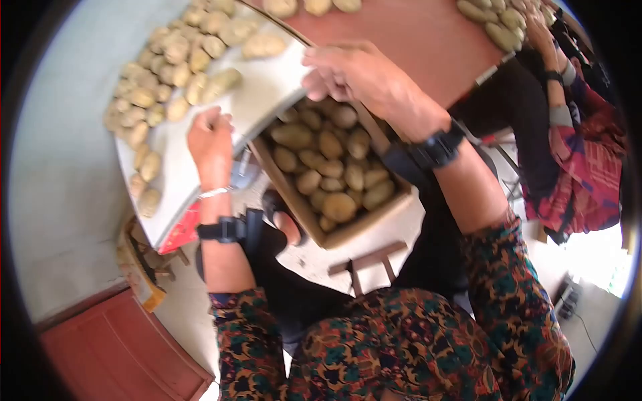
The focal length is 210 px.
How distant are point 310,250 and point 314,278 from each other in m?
0.118

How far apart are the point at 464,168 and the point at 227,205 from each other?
292 mm

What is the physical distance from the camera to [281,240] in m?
0.553

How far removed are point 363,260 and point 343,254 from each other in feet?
0.258

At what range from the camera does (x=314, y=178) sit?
0.552 metres

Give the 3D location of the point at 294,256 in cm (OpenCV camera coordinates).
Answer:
(-10.2, 20.2, 76.1)

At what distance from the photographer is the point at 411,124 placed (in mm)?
184

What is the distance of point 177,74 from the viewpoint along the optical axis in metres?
0.310

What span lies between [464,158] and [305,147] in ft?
1.377

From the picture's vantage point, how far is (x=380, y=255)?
723mm

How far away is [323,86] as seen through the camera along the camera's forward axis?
0.733 feet

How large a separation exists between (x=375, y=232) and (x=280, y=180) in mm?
391

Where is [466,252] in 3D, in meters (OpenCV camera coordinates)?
(0.199, 0.067, 0.224)

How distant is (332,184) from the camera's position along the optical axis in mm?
544

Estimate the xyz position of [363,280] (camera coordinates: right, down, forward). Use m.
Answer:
(0.158, 0.290, 0.717)

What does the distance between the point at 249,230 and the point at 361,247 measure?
51.1 centimetres

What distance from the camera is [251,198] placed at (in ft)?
2.456

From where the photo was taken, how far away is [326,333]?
0.241 metres
